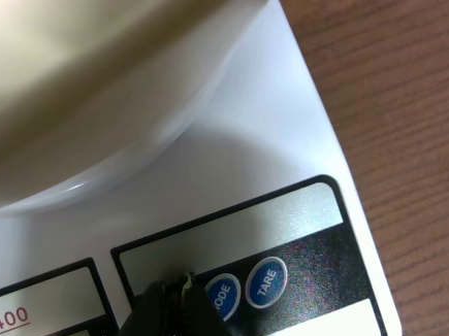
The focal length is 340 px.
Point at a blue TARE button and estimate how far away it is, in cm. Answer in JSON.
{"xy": [267, 277], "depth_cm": 9.7}
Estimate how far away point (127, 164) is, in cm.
9.7
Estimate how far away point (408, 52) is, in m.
0.120
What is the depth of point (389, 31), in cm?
12.1
